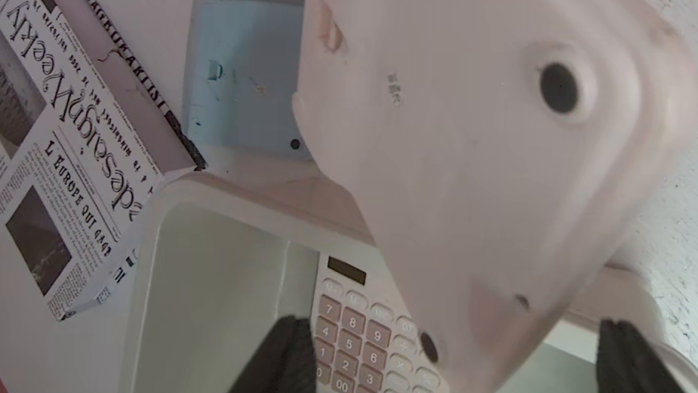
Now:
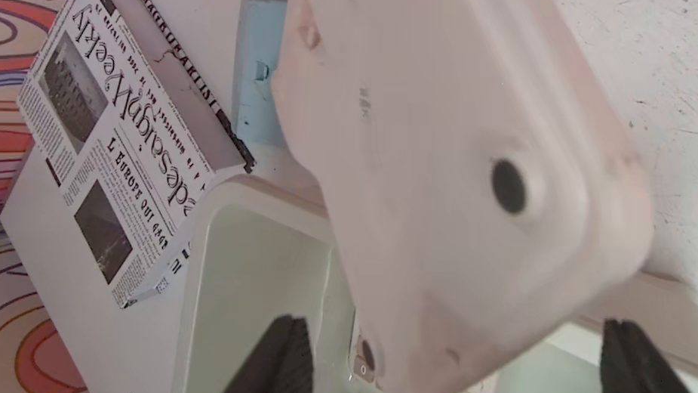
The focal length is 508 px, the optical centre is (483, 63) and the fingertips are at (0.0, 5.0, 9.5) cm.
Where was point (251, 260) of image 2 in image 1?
[206, 262]
